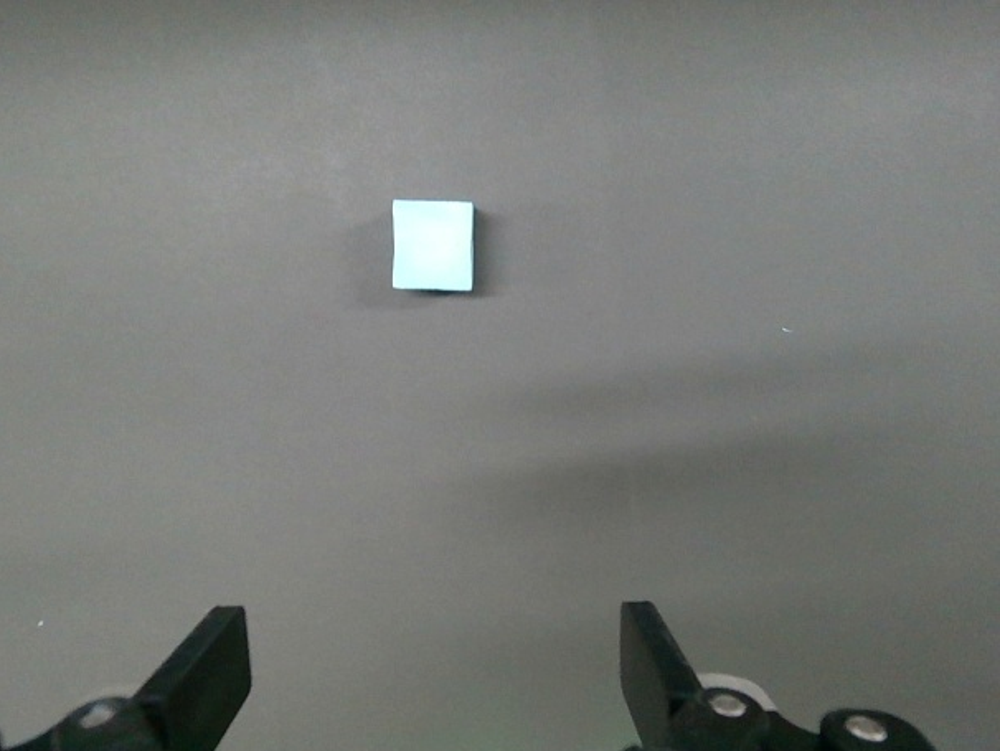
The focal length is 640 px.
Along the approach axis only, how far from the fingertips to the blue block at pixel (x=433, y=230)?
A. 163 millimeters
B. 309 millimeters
B
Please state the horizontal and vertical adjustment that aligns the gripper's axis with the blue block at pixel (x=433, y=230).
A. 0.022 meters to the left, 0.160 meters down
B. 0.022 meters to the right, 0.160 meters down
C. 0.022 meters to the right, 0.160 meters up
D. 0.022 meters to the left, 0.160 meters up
D
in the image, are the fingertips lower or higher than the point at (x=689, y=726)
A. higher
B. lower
A
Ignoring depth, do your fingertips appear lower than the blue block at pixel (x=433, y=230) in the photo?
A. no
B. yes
B
